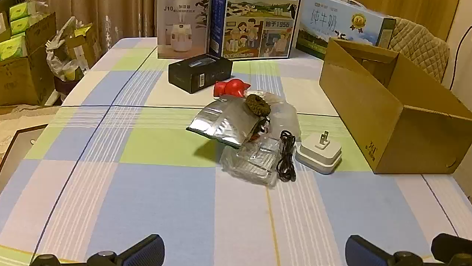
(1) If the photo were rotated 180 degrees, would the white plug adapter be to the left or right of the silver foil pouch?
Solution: left
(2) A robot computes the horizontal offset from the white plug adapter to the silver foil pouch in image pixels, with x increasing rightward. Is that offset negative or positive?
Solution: negative
